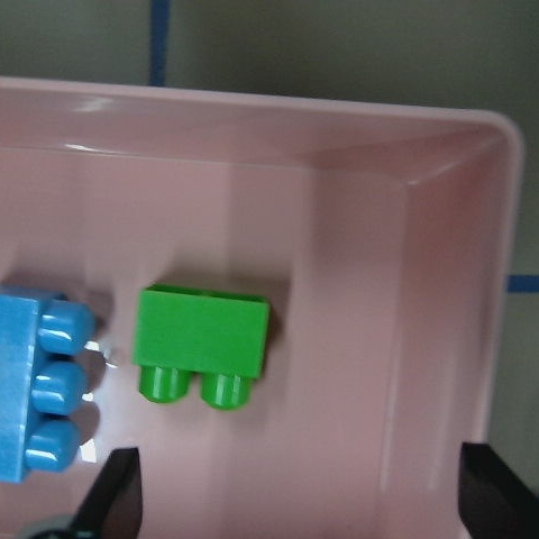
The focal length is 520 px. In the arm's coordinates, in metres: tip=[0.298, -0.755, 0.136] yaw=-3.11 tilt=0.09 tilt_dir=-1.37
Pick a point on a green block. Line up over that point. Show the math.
Green block: at (204, 331)
Where the gripper would land: (284, 373)
Offset right in the image ≈ -0.040 m
Offset up in the image ≈ 0.028 m
Image right, in the arm's axes = (cos(yaw), sin(yaw)) = (cos(-3.11), sin(-3.11)) = (-1.000, -0.032)
Image up, in the arm's axes = (-sin(yaw), cos(yaw)) = (0.032, -1.000)
Move = offset right · image right + offset up · image up = -0.040 · (-1.000, -0.032) + 0.028 · (0.032, -1.000) = (0.041, -0.027) m
Goal = tip + move = (0.298, -0.755) + (0.041, -0.027) = (0.339, -0.782) m
Distance to move = √(0.041² + (-0.027)²) = 0.049 m
Already lined up (within 0.02 m)? 0.049 ≥ 0.02, so no
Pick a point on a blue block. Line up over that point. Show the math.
Blue block: at (20, 387)
Where the gripper would land: (284, 373)
Offset right in the image ≈ -0.131 m
Offset up in the image ≈ 0.002 m
Image right, in the arm's axes = (cos(yaw), sin(yaw)) = (cos(-3.11), sin(-3.11)) = (-1.000, -0.032)
Image up, in the arm's axes = (-sin(yaw), cos(yaw)) = (0.032, -1.000)
Move = offset right · image right + offset up · image up = -0.131 · (-1.000, -0.032) + 0.002 · (0.032, -1.000) = (0.131, 0.002) m
Goal = tip + move = (0.298, -0.755) + (0.131, 0.002) = (0.429, -0.753) m
Distance to move = √(0.131² + 0.002²) = 0.131 m
Already lined up (within 0.02 m)? 0.131 ≥ 0.02, so no
